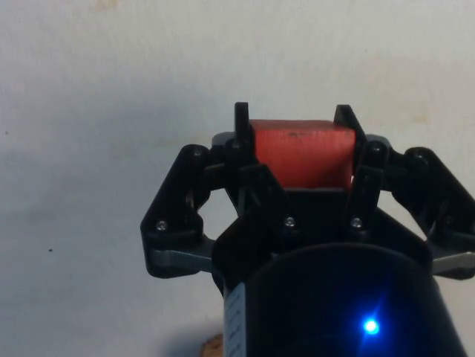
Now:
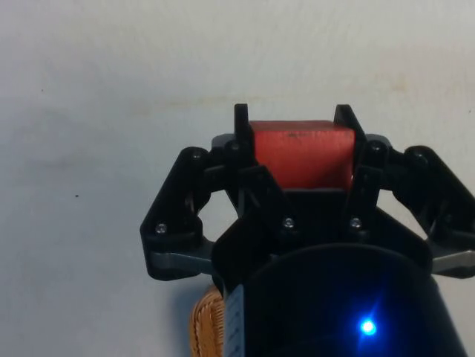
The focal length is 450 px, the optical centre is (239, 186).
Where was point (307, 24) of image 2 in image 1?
[318, 51]
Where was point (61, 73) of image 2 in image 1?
[28, 112]
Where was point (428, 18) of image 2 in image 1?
[454, 41]
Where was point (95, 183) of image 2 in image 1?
[72, 235]
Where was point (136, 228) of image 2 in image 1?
[121, 283]
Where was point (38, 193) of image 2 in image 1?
[5, 249]
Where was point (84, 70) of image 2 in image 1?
[56, 108]
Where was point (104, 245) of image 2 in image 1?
[84, 304]
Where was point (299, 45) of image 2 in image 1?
[308, 75]
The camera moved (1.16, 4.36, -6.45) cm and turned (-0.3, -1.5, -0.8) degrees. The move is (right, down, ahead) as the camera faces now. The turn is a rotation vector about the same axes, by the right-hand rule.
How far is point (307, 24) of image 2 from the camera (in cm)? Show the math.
Same point in image 1: (318, 51)
Lens distortion: small
Without the rotation = (318, 51) rotated by (0.3, 1.5, 0.8) degrees = (332, 49)
Disparity in x = 332 − 307 = 25 px
Pixels from centre = 332 − 239 = 93 px
Depth = (focal length × move right − pixels from centre × move ahead) ÷ disparity = (450 × 1.16 − 93 × (-6.45)) ÷ 25 = (522 − (-599.85)) ÷ 25 = 1121.85 ÷ 25 = 44.9 cm
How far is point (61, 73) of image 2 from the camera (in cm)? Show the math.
Same point in image 1: (28, 112)
Lens distortion: small
Without the rotation = (28, 112) rotated by (0.3, 1.5, 0.8) degrees = (43, 108)
Disparity in y = 108 − 73 = 35 px
Pixels from centre = 108 − 186 = -78 px
Depth = (focal length × move down − pixels from centre × move ahead) ÷ disparity = (450 × 4.36 − (-78) × (-6.45)) ÷ 35 = (1962 − 503.1) ÷ 35 = 1458.9 ÷ 35 = 41.7 cm
